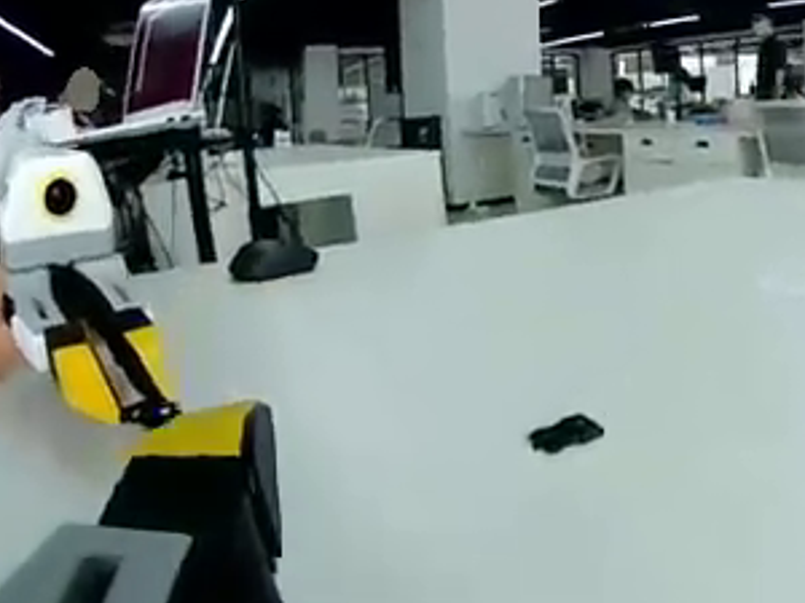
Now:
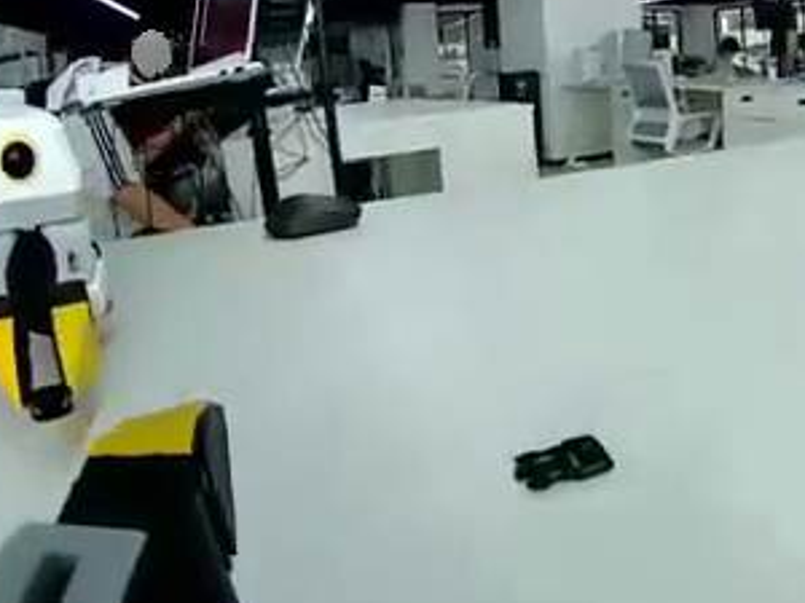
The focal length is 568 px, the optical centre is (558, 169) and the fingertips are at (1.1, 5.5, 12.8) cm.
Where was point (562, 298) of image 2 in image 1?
[523, 326]
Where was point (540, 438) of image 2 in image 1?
[542, 421]
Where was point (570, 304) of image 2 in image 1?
[532, 329]
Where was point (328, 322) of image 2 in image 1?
[302, 357]
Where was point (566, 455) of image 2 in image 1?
[567, 428]
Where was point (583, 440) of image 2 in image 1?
[576, 418]
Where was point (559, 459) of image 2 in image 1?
[563, 431]
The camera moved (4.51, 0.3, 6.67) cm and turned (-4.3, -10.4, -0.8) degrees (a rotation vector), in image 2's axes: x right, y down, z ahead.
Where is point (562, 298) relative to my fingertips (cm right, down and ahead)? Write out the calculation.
In image 1: (523, 326)
Lens distortion: small
Without the rotation = (523, 326) rotated by (4.3, 10.4, 0.8) degrees = (624, 282)
Disparity in x = 624 - 562 = 62 px
Pixels from centre = 624 - 558 = 66 px
Depth = (focal length × move right - pixels from centre × move ahead) / disparity = (568 × 4.51 - 66 × 6.67) / 62 = (2561.68 - 440.22) / 62 = 2121.46 / 62 = 34.2 cm
Right of the camera ≈ 0.2 cm
Down from the camera ≈ 8.0 cm
From the fingertips = (right, down, depth) - fingertips = (0.2, 8.0, 34.2) - (1.1, 5.5, 12.8) = (-0.9, 2.5, 21.4) cm
Between the fingers? no
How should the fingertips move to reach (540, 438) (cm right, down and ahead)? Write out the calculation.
In image 1: (542, 421)
Lens distortion: noticeable, but triangulation still works here
Without the rotation = (542, 421) rotated by (4.3, 10.4, 0.8) degrees = (642, 374)
Disparity in x = 642 - 540 = 102 px
Pixels from centre = 642 - 558 = 84 px
Depth = (focal length × move right - pixels from centre × move ahead) / disparity = (568 × 4.51 - 84 × 6.67) / 102 = (2561.68 - 560.28) / 102 = 2001.4 / 102 = 19.6 cm
Right of the camera ≈ -0.7 cm
Down from the camera ≈ 10.1 cm
From the fingertips = (right, down, depth) - fingertips = (-0.7, 10.1, 19.6) - (1.1, 5.5, 12.8) = (-1.8, 4.6, 6.8) cm
Between the fingers? no
